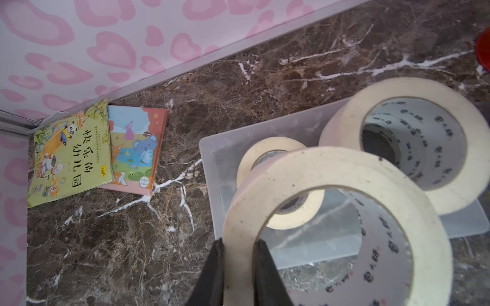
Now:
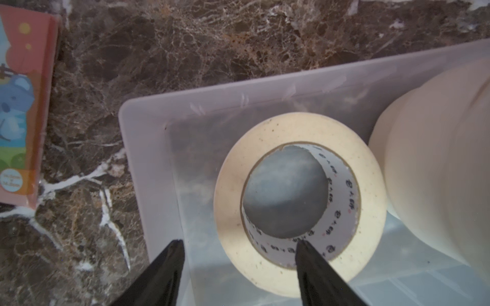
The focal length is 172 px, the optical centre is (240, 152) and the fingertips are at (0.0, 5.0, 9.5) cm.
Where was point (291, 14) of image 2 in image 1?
[272, 92]
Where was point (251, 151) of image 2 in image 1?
[252, 157]
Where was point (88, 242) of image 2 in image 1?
[173, 215]
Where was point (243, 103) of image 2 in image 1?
[250, 136]
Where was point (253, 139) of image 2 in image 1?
[253, 151]
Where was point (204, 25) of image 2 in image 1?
[230, 103]
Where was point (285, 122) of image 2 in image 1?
[267, 141]
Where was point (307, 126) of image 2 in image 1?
[278, 142]
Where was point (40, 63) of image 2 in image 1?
[160, 128]
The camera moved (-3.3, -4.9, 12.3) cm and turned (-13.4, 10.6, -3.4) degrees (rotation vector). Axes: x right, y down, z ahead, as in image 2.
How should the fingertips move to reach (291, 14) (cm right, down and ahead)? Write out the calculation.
In image 1: (272, 92)
Lens distortion: small
With the camera's turn undone = (272, 92) rotated by (13.4, -10.6, 3.4) degrees = (247, 45)
Parallax in x = 247 - 291 = -44 px
Pixels from centre = 247 - 240 = 7 px
Depth = (focal length · move right - pixels from centre · move ahead) / parallax = (172 · (-3.3) - 7 · 12.3) / (-44) = (-567.6 - 86.1) / (-44) = -653.7 / (-44) = 14.9 cm
Right of the camera ≈ 4.4 cm
Down from the camera ≈ -11.2 cm
Offset = (right, down, depth) - fingertips = (4.4, -11.2, 14.9) - (0.0, 5.0, 9.5) = (4.4, -16.2, 5.4) cm
Would closing now pinch that exact spot? no
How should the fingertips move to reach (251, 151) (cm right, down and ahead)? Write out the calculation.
In image 1: (252, 157)
Lens distortion: small
With the camera's turn undone = (252, 157) rotated by (13.4, -10.6, 3.4) degrees = (221, 116)
Parallax in y = 116 - 151 = -35 px
Pixels from centre = 116 - 152 = -36 px
Depth = (focal length · move down - pixels from centre · move ahead) / parallax = (172 · (-4.9) - (-36) · 12.3) / (-35) = (-842.8 - (-442.8)) / (-35) = -400 / (-35) = 11.4 cm
Right of the camera = (x - centre x) · depth / focal length = (251 - 240) · 11.4 / 172 = 0.7 cm
Down from the camera = (y - centre y) · depth / focal length = (151 - 152) · 11.4 / 172 = -0.1 cm
Offset = (right, down, depth) - fingertips = (0.7, -0.1, 11.4) - (0.0, 5.0, 9.5) = (0.7, -5.1, 1.9) cm
Would closing now pinch that exact spot? no
